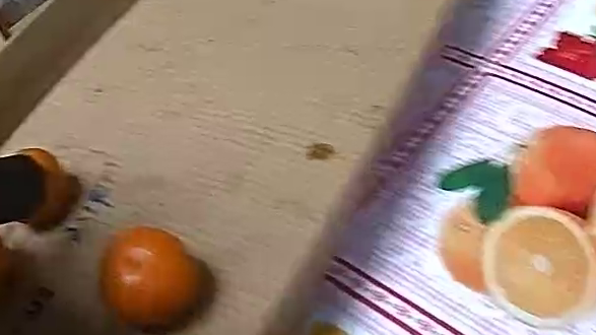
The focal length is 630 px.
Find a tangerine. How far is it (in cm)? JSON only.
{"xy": [149, 273], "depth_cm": 19.8}
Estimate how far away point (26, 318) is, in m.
0.225
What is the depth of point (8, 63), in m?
0.293
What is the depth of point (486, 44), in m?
0.281
